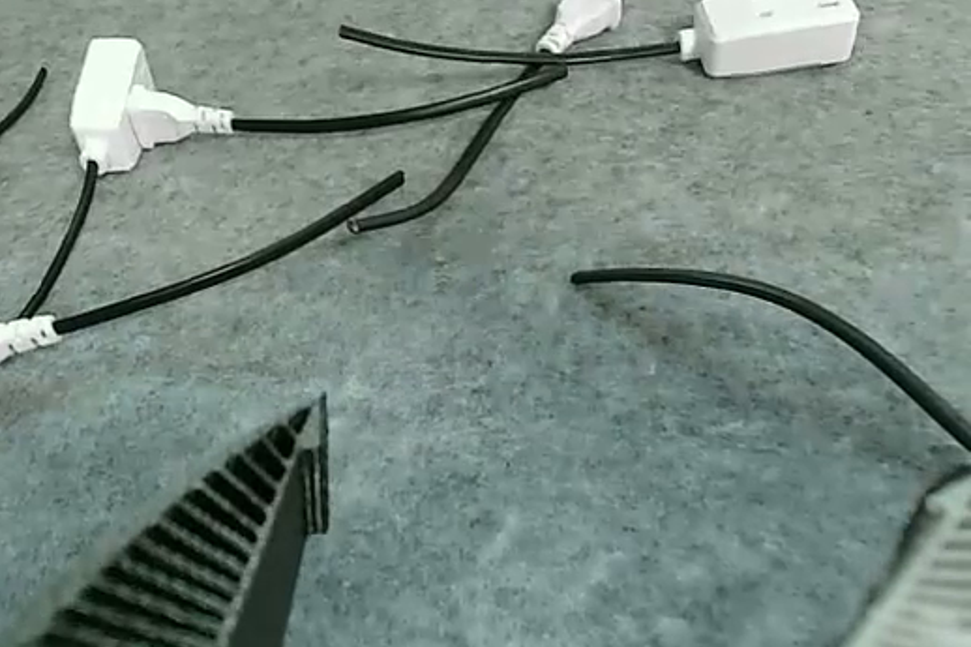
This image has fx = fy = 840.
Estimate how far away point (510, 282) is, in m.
0.261
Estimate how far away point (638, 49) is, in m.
0.314
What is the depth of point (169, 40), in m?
0.381
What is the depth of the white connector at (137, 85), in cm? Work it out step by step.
Real size ≈ 4.4 cm
Opposite edges: (120, 38), (158, 144)
Size in pixels = √((158 - 120)² + (144 - 38)²) = 113 px
Distance = focal length · real size / size in pixels = 840 · 4.4 / 113 = 32.7 cm
